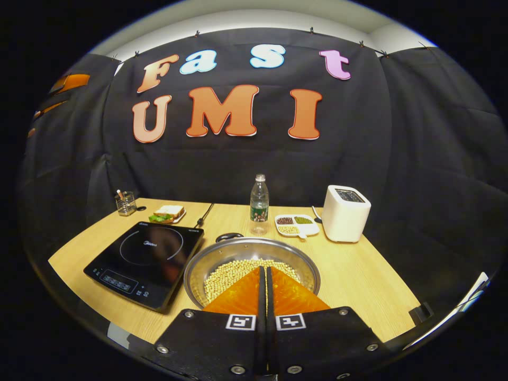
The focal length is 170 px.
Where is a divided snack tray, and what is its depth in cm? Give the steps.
Position in the image: (308, 229)
Edge pixels: (275, 226), (318, 226)
Span in the image = 318 - 275 = 43 px
True span ≈ 16.7 cm
Distance from the camera = focal length * true span / span in the image = 170 * 16.7 / 43 = 66.0 cm
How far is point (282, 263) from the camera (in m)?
0.396
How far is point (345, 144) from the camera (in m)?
0.807
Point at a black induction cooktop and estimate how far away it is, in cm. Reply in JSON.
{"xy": [136, 268], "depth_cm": 27.8}
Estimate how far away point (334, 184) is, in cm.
89.0
